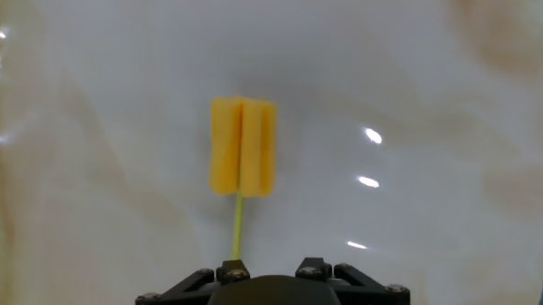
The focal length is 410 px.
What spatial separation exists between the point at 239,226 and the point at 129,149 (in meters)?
0.11

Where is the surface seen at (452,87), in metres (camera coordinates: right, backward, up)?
(0.154, -0.351, 0.055)

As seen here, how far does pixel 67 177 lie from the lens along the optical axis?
12.92 inches

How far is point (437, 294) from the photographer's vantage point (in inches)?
13.75

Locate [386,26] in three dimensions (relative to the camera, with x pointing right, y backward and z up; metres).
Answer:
(0.096, -0.347, 0.106)

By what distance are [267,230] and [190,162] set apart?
3.34 inches

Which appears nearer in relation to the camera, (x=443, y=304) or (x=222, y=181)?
(x=222, y=181)

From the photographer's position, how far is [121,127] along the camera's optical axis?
33.1 cm

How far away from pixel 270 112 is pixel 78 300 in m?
0.21

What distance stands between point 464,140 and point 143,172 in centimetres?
27.1

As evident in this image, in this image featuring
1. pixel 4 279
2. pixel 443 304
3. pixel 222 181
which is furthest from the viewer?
pixel 443 304

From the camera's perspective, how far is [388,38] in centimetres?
34.7

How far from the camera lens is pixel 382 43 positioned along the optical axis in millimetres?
347

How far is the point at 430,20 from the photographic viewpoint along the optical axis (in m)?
0.35

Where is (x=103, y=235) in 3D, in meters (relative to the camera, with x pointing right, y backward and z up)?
(-0.135, -0.330, -0.067)

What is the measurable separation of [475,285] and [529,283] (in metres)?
0.05

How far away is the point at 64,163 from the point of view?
328 mm

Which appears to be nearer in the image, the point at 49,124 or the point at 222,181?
the point at 222,181

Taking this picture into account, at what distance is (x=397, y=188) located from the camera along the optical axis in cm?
34.8

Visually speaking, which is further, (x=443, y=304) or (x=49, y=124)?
(x=443, y=304)

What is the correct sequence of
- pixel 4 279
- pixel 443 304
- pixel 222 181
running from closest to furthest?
1. pixel 222 181
2. pixel 4 279
3. pixel 443 304

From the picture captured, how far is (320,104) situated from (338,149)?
40mm

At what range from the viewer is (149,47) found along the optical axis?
0.33 metres
